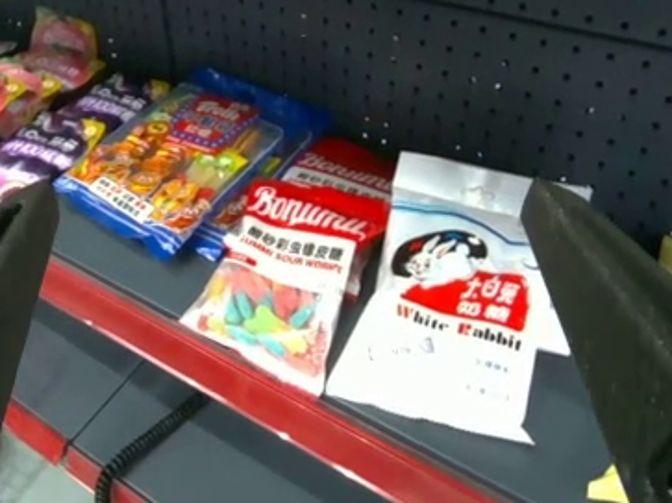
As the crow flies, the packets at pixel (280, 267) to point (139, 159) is 19.6 cm.
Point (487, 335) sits 45.1 cm from the camera.
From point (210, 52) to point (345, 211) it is 30.0 cm.
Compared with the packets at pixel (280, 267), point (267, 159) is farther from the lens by 10.7 cm.
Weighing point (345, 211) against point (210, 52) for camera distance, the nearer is point (345, 211).
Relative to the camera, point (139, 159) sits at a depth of 56.8 cm.
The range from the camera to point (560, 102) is 54.7 cm.
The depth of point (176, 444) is 85.1 cm.
